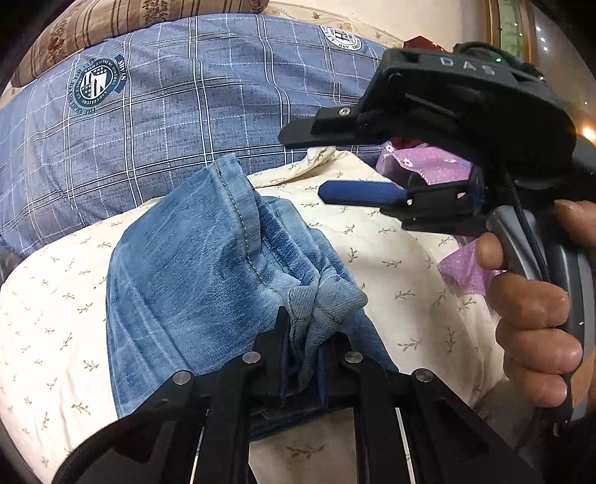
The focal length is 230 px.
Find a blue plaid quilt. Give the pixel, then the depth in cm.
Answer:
[167, 111], 29.9 cm

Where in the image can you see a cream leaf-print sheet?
[56,316]

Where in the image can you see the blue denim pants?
(201, 282)

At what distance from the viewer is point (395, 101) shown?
0.075 meters

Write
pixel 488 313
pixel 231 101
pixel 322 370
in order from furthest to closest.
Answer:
pixel 231 101 → pixel 488 313 → pixel 322 370

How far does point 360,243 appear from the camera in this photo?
268 millimetres

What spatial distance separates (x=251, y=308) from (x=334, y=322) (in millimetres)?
40

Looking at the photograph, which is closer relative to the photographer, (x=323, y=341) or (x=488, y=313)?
(x=323, y=341)

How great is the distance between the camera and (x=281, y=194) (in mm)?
352

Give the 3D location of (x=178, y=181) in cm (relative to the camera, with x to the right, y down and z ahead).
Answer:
(-21.4, -12.5, 34.7)

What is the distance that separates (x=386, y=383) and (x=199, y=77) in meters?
0.463

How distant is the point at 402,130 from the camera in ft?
0.286

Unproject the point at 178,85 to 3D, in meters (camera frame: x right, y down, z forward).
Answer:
(-0.219, -0.297, 0.282)

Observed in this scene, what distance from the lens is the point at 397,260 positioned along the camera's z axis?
244mm

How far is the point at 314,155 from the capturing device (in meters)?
0.382

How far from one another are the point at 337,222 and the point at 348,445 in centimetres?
25.3

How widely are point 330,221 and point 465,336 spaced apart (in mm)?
214

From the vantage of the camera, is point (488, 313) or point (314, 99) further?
point (314, 99)

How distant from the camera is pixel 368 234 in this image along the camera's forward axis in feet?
0.922

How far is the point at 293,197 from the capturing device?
345mm
